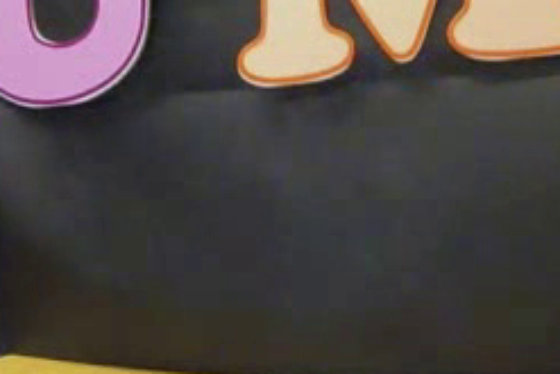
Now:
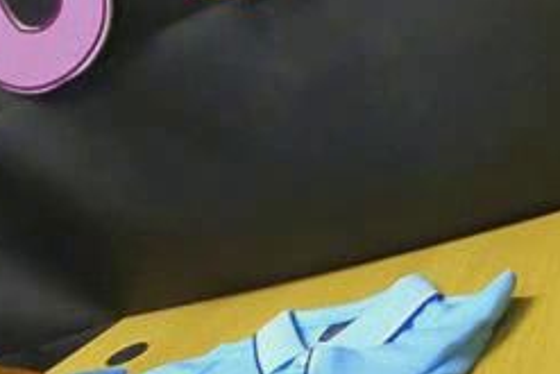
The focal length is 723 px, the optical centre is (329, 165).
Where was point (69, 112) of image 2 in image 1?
[48, 135]
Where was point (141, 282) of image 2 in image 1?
[43, 326]
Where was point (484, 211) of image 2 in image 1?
[416, 366]
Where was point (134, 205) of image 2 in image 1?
[72, 251]
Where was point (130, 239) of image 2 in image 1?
[51, 280]
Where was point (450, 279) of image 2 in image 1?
out of view
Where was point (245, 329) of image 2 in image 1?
out of view
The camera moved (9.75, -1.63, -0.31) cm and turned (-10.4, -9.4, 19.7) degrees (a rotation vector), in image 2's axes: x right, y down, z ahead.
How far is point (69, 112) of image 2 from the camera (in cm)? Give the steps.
Match in image 1: (48, 135)
Lens distortion: too large to triangulate
Depth ≈ 81.5 cm
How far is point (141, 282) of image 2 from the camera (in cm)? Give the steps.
Match in image 1: (43, 326)
Lens distortion: too large to triangulate
Depth ≈ 86.6 cm
